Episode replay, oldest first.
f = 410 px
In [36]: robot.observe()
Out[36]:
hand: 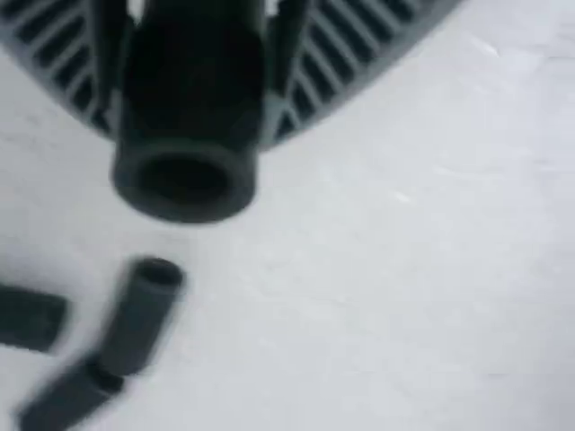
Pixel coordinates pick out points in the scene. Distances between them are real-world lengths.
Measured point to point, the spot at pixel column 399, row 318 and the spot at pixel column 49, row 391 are 185 millimeters apart.
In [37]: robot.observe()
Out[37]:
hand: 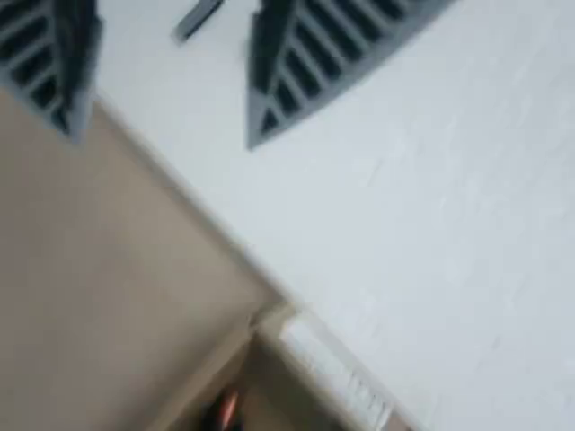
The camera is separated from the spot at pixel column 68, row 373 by 273 millimeters.
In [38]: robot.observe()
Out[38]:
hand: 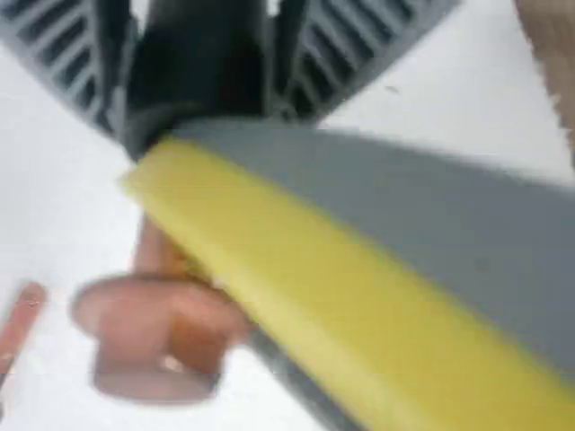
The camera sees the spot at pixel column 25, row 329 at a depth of 225 millimeters.
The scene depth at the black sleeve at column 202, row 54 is 75 millimeters.
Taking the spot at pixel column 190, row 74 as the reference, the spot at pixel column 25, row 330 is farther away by 152 millimeters.
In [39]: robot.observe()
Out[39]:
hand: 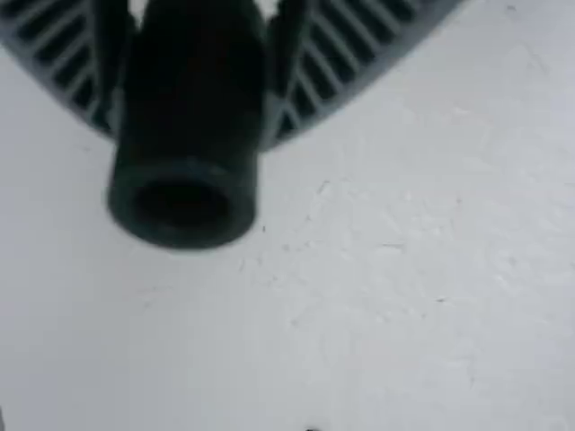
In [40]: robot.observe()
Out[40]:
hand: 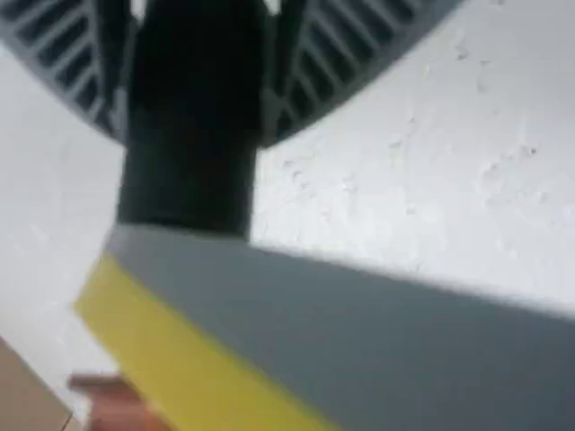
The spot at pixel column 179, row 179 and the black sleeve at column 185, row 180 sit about 1 millimeter from each other.
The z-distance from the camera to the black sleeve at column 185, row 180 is 73 millimeters.
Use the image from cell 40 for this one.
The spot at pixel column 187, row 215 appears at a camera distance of 74 millimeters.
